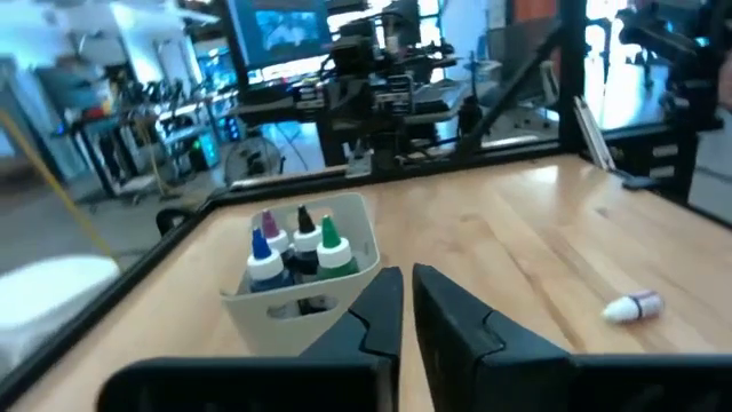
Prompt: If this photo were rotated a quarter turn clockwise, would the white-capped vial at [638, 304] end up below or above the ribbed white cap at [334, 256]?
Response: below

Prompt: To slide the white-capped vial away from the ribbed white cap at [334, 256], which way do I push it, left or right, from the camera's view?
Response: right

